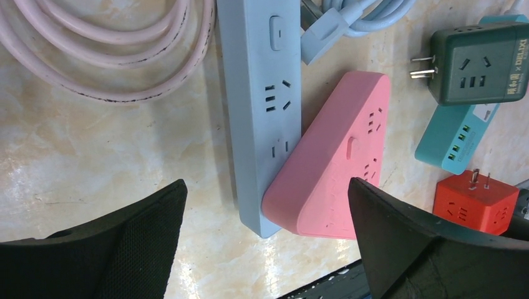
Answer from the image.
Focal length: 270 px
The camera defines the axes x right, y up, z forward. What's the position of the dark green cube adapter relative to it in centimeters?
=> (16.0, 5.8, 20.5)
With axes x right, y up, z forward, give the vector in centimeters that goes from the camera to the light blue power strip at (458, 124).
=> (18.7, 2.4, 26.3)
